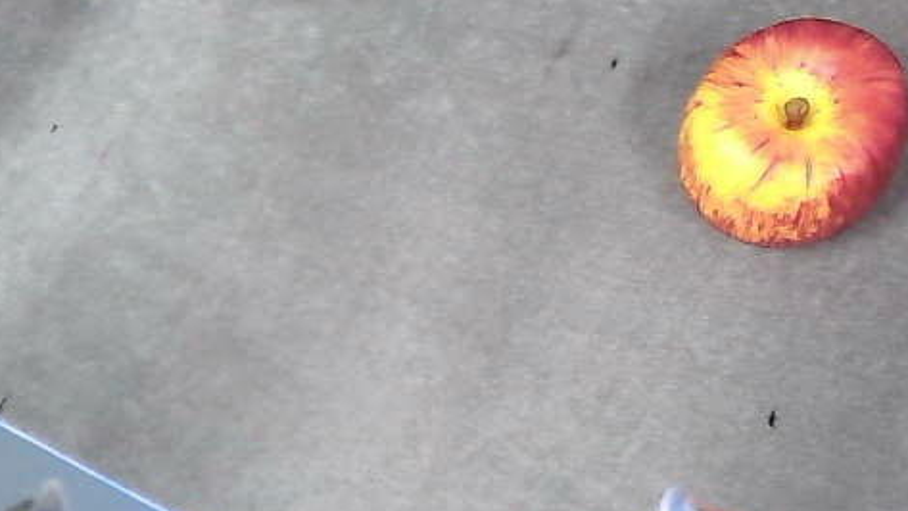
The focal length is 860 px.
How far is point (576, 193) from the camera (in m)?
0.360
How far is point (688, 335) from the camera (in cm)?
32.6
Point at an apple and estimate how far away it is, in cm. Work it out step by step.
Location: (797, 120)
Edge pixels: (708, 73), (882, 189)
Span in the image = √((882 - 708)² + (189 - 73)²) = 209 px
True span ≈ 6.6 cm
Distance from the camera = focal length · true span / span in the image = 860 · 6.6 / 209 = 27.2 cm
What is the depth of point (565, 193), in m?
0.362
